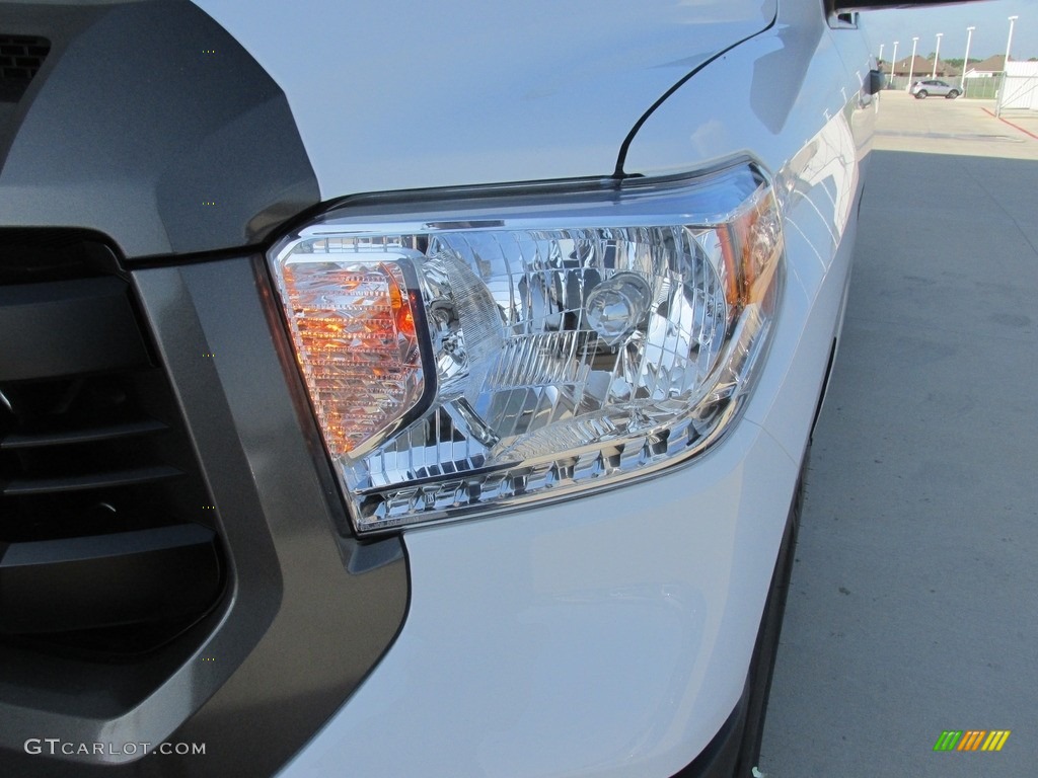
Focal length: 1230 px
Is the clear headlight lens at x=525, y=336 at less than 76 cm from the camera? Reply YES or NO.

NO

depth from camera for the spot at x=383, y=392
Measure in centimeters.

108.6 cm

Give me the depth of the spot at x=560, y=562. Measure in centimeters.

107.8 cm

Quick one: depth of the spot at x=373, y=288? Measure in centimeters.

107.4 cm

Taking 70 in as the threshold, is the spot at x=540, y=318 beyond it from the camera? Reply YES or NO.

NO

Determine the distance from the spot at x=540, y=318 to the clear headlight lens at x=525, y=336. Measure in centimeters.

2.1 cm

